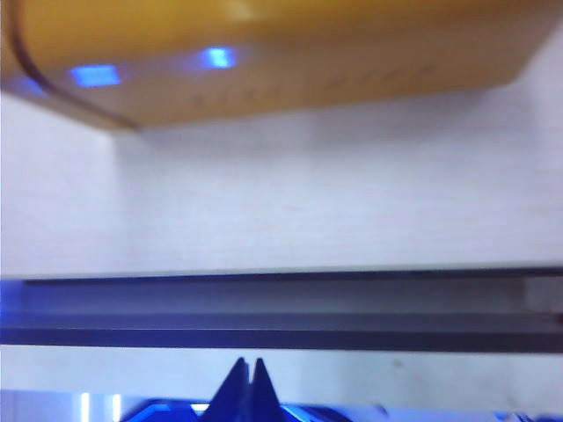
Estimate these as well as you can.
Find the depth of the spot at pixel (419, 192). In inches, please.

It's 4.9in away.

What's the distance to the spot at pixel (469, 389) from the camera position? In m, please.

Roughly 0.126m from the viewpoint.

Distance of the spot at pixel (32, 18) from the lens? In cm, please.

Around 8.9cm.

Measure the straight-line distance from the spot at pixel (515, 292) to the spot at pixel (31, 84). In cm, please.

Approximately 15.0cm.

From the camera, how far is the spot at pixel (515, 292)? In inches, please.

5.2in, roughly.

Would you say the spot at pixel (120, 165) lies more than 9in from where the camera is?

No

